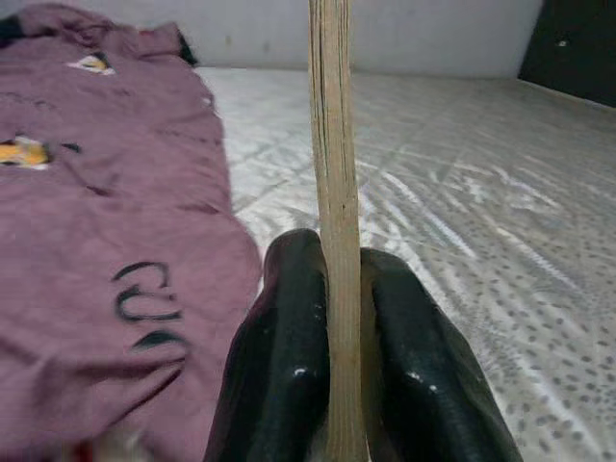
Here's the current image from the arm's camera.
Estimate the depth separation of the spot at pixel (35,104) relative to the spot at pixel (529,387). 36.9 cm
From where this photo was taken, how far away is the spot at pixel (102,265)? 32.2 cm
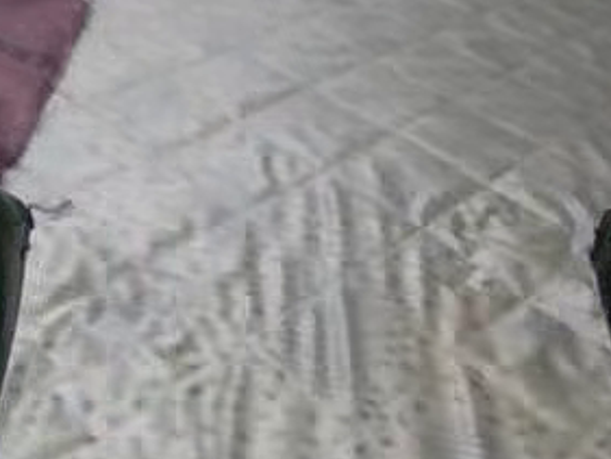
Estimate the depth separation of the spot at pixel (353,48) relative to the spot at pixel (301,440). 37.8 cm
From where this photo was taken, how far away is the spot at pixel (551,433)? 56.4 cm
